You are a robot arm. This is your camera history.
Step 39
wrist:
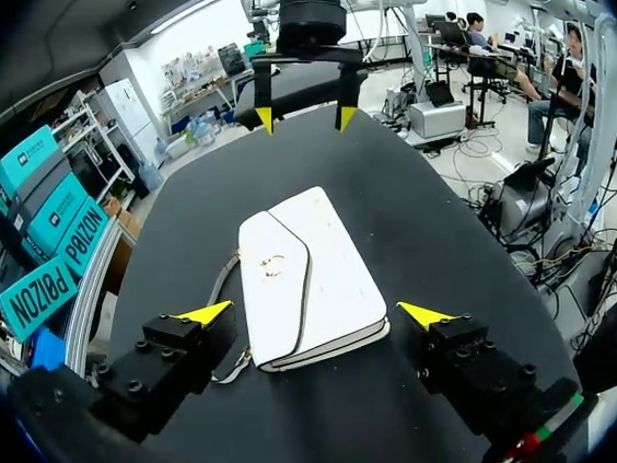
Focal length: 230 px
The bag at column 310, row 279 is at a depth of 22 cm.
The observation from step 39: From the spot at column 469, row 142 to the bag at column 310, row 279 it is 207 cm.
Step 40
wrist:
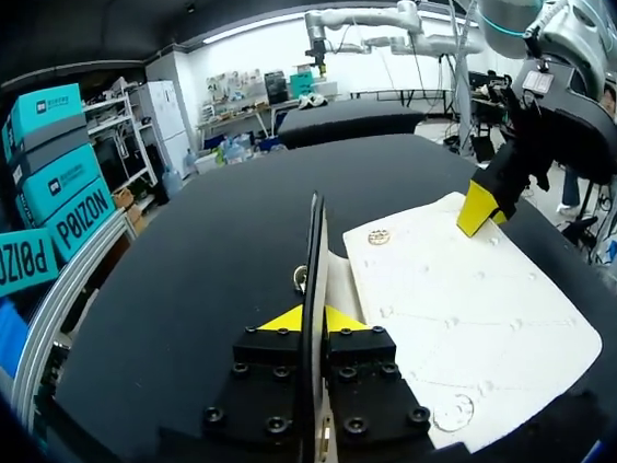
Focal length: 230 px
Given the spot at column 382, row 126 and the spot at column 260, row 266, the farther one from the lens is the spot at column 382, row 126.
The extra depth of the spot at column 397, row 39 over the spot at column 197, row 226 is 92 cm.
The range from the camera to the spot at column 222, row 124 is 423 cm.
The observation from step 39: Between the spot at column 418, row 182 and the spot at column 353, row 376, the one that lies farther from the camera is the spot at column 418, row 182.
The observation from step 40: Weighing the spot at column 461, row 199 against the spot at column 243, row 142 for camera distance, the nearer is the spot at column 461, row 199.
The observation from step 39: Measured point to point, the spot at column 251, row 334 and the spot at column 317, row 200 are 18 cm apart.
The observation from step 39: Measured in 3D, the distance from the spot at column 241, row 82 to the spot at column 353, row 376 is 481 cm.
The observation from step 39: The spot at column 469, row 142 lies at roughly 153 cm from the camera.
